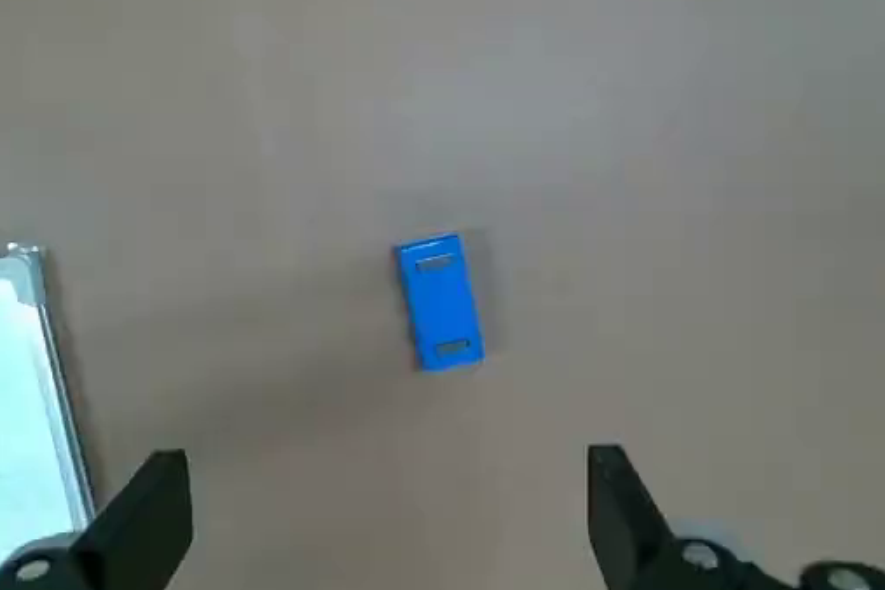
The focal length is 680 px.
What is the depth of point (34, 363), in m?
0.58
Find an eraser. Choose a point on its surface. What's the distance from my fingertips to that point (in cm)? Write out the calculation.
Where the fingertips would meet: pixel (394, 451), depth ~ 15.6 cm
Eraser: pixel (440, 302), depth ~ 55.8 cm
Ahead = object depth - fingertip depth = 55.8 - 15.6 = 40.2 cm
Right of the fingertips ~ 1.6 cm
Down from the fingertips ~ 1.8 cm
Total distance = sqrt(ahead**2 + right**2 + down**2) = sqrt(40.2**2 + 1.6**2 + 1.8**2) = 40.3 cm
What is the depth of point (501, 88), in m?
0.58
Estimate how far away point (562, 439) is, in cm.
59.9
